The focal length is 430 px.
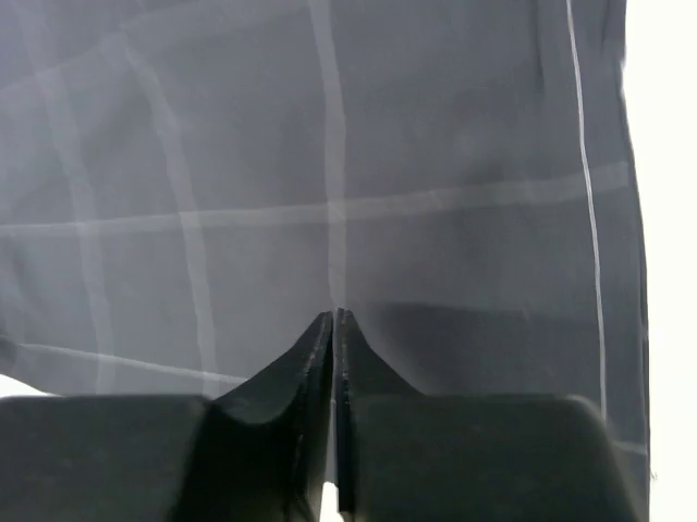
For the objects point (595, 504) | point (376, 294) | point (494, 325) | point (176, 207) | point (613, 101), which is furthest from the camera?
point (176, 207)

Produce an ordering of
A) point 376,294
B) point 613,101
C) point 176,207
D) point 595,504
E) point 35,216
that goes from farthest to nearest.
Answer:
point 35,216 > point 176,207 > point 376,294 > point 613,101 > point 595,504

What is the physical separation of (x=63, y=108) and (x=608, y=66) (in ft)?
0.898

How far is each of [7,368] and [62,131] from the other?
203 millimetres

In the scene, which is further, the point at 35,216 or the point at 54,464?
the point at 35,216

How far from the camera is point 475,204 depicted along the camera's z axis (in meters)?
0.153

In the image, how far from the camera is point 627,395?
0.144 metres

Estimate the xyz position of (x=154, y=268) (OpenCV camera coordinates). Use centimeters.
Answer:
(-11.0, 0.2, 24.0)

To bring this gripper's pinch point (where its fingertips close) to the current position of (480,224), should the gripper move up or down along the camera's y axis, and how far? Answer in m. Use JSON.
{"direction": "up", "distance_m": 0.033}

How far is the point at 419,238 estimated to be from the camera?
0.541 feet

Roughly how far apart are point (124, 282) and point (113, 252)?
0.018 metres

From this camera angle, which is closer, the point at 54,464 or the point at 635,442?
the point at 54,464

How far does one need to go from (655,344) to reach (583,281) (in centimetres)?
3.0

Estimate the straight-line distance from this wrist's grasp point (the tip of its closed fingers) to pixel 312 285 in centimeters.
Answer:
4.6

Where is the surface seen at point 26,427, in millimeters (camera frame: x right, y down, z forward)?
(-25, 13, 33)

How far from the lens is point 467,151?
0.151m

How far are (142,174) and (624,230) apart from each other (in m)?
0.222

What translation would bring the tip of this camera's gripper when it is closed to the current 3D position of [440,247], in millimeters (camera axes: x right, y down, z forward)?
(39, -26, 13)

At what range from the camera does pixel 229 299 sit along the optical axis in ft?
0.717

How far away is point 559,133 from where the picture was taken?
0.454ft

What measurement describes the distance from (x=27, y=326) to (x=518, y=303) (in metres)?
0.336

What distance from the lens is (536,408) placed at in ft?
0.110

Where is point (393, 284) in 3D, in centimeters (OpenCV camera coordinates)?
(1.7, 0.8, 17.3)

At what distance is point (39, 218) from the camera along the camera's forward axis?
0.278 m

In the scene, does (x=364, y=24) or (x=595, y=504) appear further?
(x=364, y=24)

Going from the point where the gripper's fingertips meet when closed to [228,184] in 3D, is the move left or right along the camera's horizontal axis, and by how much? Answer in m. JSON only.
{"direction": "left", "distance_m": 0.053}

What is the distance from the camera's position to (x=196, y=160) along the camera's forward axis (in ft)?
0.686
